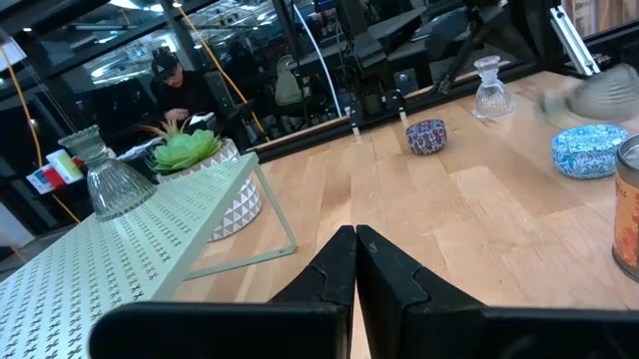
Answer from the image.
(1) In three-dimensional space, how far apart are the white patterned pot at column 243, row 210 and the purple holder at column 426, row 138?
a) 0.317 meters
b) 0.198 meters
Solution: a)
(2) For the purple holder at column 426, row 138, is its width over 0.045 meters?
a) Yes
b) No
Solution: a)
